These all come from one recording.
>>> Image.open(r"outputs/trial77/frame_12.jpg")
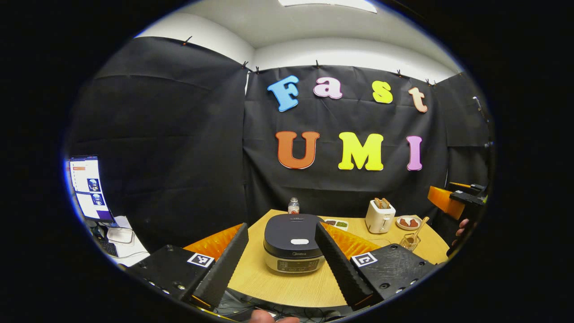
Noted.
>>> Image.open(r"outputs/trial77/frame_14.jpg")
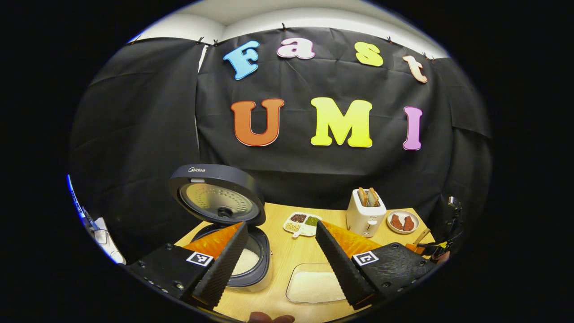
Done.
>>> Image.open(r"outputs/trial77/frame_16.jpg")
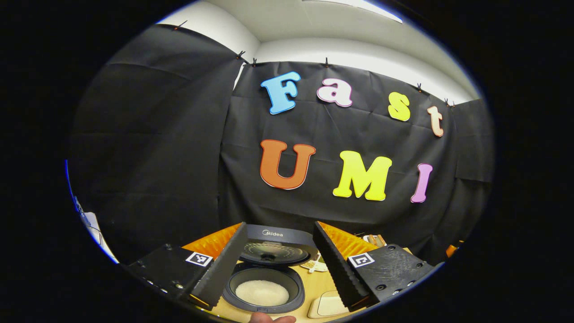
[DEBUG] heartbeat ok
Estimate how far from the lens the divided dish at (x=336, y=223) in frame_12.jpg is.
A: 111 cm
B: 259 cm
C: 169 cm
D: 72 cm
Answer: D
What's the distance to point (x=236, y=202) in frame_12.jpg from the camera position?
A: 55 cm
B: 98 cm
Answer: B
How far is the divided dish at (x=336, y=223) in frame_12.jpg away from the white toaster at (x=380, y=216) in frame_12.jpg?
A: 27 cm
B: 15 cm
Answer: A
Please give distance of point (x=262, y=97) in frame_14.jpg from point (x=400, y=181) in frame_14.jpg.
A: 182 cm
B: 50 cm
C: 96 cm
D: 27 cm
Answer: C
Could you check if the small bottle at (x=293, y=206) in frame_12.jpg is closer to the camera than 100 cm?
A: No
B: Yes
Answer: B
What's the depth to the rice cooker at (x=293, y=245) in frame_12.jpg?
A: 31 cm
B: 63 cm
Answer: A
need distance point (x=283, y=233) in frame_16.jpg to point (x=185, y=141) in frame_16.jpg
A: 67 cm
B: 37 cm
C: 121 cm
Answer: A
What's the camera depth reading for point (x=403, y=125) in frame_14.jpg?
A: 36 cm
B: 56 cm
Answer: B
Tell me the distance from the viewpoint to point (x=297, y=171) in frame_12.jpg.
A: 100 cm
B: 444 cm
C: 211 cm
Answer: A
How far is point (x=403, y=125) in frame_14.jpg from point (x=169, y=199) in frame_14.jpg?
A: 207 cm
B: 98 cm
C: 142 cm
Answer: C
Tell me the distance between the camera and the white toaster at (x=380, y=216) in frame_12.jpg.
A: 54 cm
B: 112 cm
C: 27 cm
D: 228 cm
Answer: A
